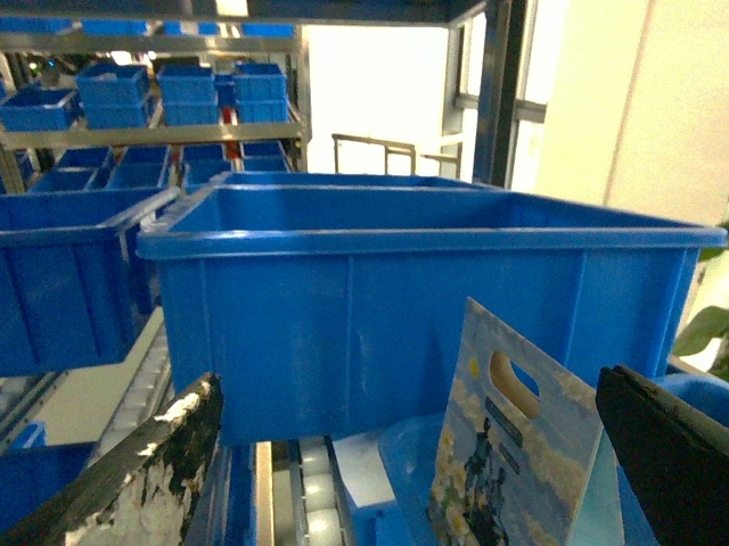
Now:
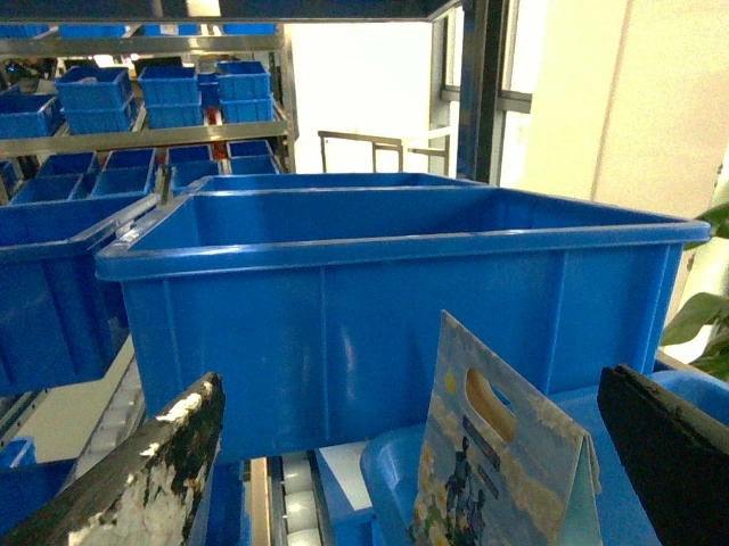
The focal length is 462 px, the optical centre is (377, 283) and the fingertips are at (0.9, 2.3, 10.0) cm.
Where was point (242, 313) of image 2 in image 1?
[272, 296]
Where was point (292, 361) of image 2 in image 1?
[316, 345]
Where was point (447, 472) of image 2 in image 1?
[466, 453]
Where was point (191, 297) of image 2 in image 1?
[224, 279]
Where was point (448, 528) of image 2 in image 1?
[465, 507]
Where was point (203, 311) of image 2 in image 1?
[235, 293]
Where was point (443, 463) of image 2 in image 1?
[463, 444]
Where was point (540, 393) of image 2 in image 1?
[566, 370]
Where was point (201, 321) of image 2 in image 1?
[232, 302]
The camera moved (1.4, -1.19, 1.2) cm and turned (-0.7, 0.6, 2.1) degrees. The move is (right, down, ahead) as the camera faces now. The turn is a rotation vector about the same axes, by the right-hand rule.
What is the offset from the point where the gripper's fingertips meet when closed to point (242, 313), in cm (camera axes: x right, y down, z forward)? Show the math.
In image 1: (272, 296)
Lens distortion: small
Corrected for the turn = (272, 296) rotated by (0.7, -0.6, -2.1) degrees = (267, 294)
Disparity in x = 267 - 242 = 25 px
Pixels from centre = 267 - 377 = -110 px
Depth = (focal length · move right - pixels from centre · move ahead) / disparity = (462 · 1.4 - (-110) · 1.2) / 25 = (646.8 - (-132)) / 25 = 778.8 / 25 = 31.2 cm
Right of the camera = (x - centre x) · depth / focal length = (242 - 377) · 31.2 / 462 = -9.1 cm
Down from the camera = (y - centre y) · depth / focal length = (313 - 283) · 31.2 / 462 = 2.0 cm
Offset = (right, down, depth) - fingertips = (-9.1, 2.0, 31.2) - (0.9, 2.3, 10.0) = (-10.0, -0.3, 21.2) cm
Between the fingers? no
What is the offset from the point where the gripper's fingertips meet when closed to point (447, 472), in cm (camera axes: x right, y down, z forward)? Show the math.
In image 1: (466, 453)
Lens distortion: small
Corrected for the turn = (466, 453) rotated by (0.7, -0.6, -2.1) degrees = (467, 443)
Disparity in y = 443 - 472 = -29 px
Pixels from centre = 443 - 283 = 160 px
Depth = (focal length · move down - pixels from centre · move ahead) / disparity = (462 · (-1.19) - 160 · 1.2) / (-29) = (-549.78 - 192) / (-29) = -741.78 / (-29) = 25.6 cm
Right of the camera = (x - centre x) · depth / focal length = (447 - 377) · 25.6 / 462 = 3.9 cm
Down from the camera = (y - centre y) · depth / focal length = (472 - 283) · 25.6 / 462 = 10.5 cm
Offset = (right, down, depth) - fingertips = (3.9, 10.5, 25.6) - (0.9, 2.3, 10.0) = (3.0, 8.2, 15.6) cm
Between the fingers? no
